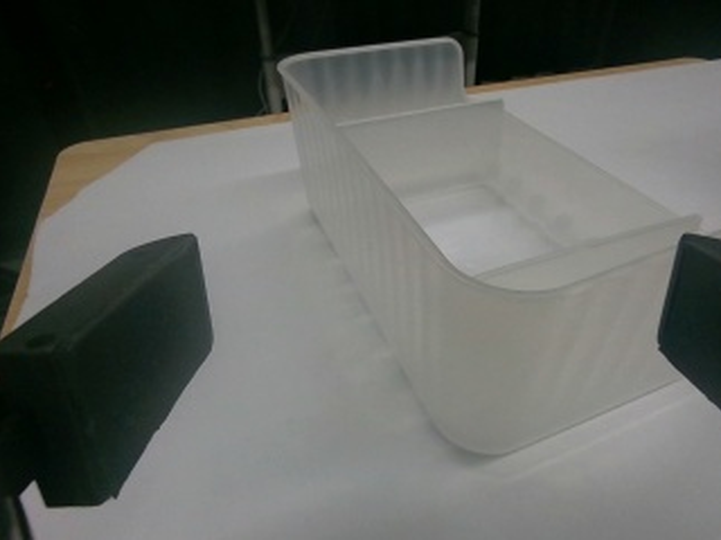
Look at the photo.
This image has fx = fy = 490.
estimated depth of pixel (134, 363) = 7.3 centimetres
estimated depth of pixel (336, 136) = 19.6 centimetres
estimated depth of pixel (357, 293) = 26.0 centimetres
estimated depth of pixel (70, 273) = 28.8 centimetres
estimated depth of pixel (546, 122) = 43.4 centimetres
